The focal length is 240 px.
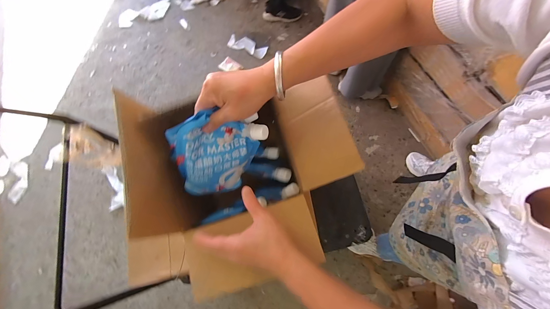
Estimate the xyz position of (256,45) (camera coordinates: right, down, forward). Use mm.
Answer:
(-124, -736, 1593)

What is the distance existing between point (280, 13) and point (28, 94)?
1.922 m

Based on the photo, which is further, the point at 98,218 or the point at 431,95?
the point at 98,218

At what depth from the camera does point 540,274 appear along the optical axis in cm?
18.3

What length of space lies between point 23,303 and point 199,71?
1.561 m

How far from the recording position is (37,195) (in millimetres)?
1422

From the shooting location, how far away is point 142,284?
0.615m

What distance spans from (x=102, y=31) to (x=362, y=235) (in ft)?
7.062

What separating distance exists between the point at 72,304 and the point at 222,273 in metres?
1.375

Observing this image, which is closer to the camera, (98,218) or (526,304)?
(526,304)

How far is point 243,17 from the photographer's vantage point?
1650 mm

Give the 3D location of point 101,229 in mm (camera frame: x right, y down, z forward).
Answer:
(-948, 410, 1287)

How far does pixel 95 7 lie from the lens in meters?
1.951

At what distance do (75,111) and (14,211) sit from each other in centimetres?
67.2

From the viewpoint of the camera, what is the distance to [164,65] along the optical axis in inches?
63.03

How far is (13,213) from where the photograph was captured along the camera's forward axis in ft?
4.482

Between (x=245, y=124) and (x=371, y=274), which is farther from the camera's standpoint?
(x=371, y=274)

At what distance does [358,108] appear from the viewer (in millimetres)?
1357

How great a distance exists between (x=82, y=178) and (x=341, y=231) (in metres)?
1.496

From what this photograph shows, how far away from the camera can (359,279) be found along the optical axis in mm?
1121

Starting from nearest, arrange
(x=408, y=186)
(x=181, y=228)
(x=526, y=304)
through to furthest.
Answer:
1. (x=526, y=304)
2. (x=181, y=228)
3. (x=408, y=186)

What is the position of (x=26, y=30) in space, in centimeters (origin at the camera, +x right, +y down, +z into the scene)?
(-190.2, -94.9, 179.5)

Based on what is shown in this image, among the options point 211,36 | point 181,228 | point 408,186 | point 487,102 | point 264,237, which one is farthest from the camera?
point 211,36
